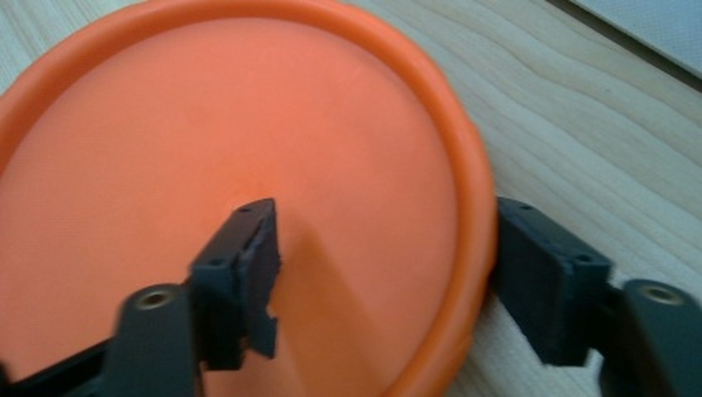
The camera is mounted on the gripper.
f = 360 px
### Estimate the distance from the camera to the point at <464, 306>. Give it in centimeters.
8.1

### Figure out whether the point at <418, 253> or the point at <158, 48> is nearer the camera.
point at <418, 253>

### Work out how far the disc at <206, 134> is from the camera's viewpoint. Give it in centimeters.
11.4

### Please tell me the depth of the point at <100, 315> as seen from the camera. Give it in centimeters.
9.3

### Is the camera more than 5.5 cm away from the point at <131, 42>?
yes

